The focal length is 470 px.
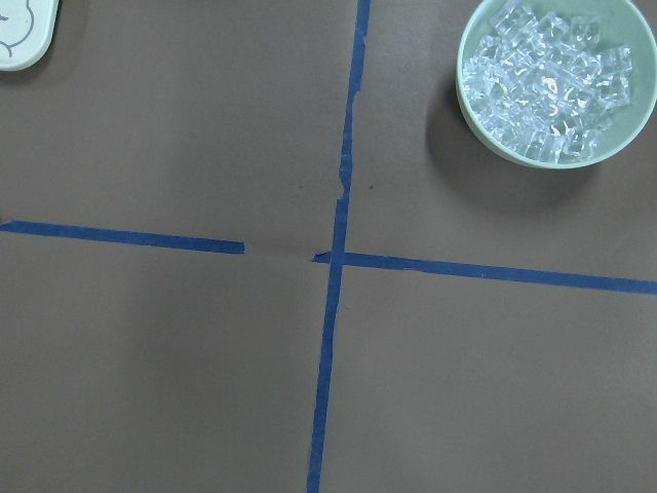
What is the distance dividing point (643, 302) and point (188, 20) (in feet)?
1.369

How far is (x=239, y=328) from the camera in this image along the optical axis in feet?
1.195

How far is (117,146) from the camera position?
37.2cm

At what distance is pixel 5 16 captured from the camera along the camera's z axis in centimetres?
37.6

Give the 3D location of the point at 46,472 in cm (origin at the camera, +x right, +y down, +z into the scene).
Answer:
(-21.6, 17.4, 36.0)

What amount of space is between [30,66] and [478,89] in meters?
0.347

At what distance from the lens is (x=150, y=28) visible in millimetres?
377

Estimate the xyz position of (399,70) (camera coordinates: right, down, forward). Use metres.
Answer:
(0.055, -0.137, 0.373)

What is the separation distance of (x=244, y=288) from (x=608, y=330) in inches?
11.02

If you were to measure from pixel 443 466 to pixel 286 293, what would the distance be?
177mm

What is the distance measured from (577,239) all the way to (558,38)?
0.149 meters

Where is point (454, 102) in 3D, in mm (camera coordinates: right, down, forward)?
(97, -112, 372)

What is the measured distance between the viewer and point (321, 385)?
1.186 feet

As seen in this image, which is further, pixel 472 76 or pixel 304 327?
pixel 304 327

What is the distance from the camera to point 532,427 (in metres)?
0.359

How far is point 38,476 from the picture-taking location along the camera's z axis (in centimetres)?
36.0

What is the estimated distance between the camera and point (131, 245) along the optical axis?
368 millimetres

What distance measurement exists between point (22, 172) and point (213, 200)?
0.152 meters

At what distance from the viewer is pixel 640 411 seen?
35.9 cm

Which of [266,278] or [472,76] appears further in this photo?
[266,278]

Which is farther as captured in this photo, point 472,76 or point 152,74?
point 152,74
